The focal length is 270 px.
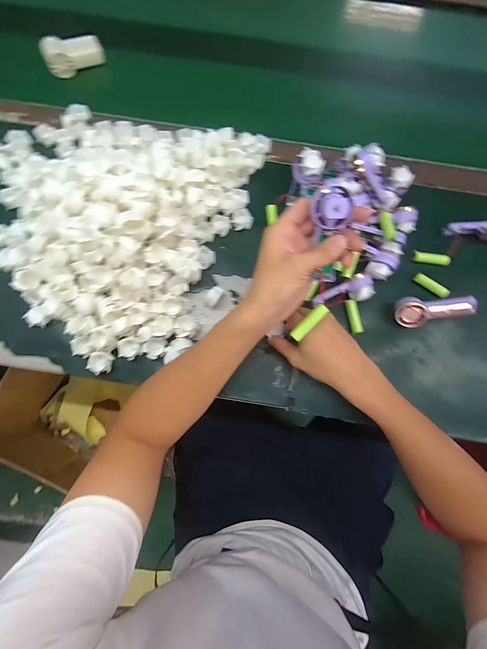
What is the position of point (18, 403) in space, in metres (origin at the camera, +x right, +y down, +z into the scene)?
(-0.626, 0.221, 0.750)

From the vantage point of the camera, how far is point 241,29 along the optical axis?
24.58 inches

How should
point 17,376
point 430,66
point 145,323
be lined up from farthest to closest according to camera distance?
1. point 430,66
2. point 17,376
3. point 145,323

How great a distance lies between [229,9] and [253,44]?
0.258 ft

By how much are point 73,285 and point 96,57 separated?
45.8 centimetres

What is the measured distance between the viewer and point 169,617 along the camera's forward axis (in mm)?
238

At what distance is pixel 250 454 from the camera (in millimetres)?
545

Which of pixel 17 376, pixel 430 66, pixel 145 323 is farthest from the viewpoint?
pixel 430 66

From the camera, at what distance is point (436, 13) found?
0.956m

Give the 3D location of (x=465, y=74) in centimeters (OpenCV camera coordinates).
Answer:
(86.7, -97.8, 105.2)

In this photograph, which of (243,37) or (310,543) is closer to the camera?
(310,543)

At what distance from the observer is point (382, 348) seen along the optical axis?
0.411 metres

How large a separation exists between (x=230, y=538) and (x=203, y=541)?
0.153 ft

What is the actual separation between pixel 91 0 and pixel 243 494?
107.0cm

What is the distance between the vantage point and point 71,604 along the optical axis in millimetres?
185

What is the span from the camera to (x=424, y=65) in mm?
1137

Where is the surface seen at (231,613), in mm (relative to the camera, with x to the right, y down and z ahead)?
(-12, 286, 266)

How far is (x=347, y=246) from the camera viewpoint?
0.866 ft

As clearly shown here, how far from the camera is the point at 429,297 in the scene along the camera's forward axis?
414 mm

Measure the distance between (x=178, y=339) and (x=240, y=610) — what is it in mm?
300

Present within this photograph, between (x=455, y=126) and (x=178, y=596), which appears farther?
(x=455, y=126)

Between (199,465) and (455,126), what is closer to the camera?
(199,465)

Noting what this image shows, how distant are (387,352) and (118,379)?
400 mm
